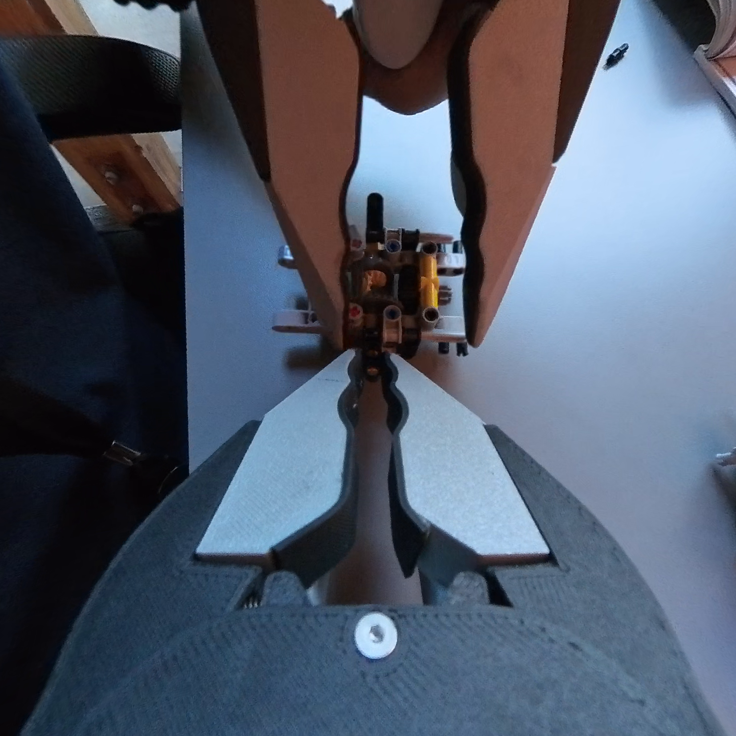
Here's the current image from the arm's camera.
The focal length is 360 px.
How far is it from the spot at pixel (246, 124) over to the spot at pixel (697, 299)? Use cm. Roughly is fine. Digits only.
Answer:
21
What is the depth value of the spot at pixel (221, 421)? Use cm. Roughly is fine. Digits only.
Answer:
16
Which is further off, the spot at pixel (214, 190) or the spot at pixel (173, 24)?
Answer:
spot at pixel (173, 24)
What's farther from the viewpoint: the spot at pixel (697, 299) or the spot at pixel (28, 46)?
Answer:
spot at pixel (28, 46)
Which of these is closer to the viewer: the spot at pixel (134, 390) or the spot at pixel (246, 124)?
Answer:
spot at pixel (246, 124)
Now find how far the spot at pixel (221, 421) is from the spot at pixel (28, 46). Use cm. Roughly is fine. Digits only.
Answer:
33
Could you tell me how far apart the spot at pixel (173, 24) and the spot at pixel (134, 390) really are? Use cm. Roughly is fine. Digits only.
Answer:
199
